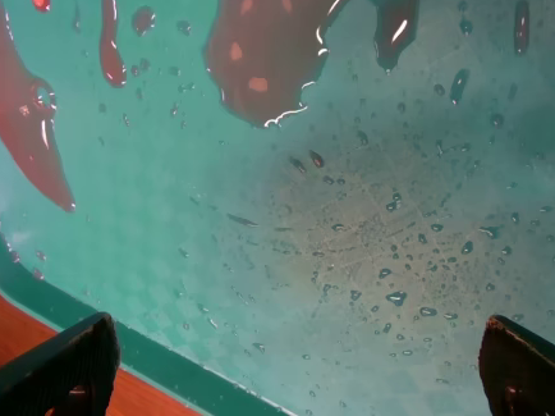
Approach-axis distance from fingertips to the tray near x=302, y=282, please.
7.0 cm.
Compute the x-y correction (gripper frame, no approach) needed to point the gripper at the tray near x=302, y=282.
Right 0.2 cm, down 3.9 cm.
